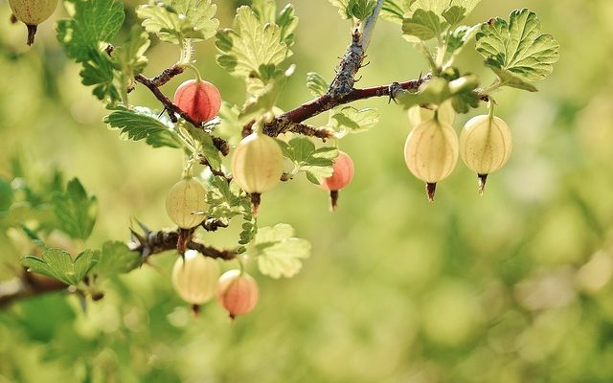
Operator: How far does the ripe red berry seen at (338, 177) extend at its longest? Roughly is fine. Reply in plain English.
Robot: Tip to tip, the ripe red berry seen at (338, 177) measures about 2 cm.
Operator: Where along the depth axis is the brown branch seen at (331, 102), counting from the camera? Roughly is fine. Reply in plain English.
Robot: Relative to the camera, the brown branch seen at (331, 102) sits at a depth of 33 cm.
Operator: From this vantage point, how far off is the gooseberry seen at (431, 152)? Roughly is fine. Reply in plain English.
Robot: The distance from the camera to the gooseberry seen at (431, 152) is 32 cm.
Operator: How far does the ripe red berry seen at (338, 177) sit from the green leaf seen at (517, 49)? Roughly is fine. Reply in plain English.
Robot: Measured point to point, the green leaf seen at (517, 49) and the ripe red berry seen at (338, 177) are 7 cm apart.
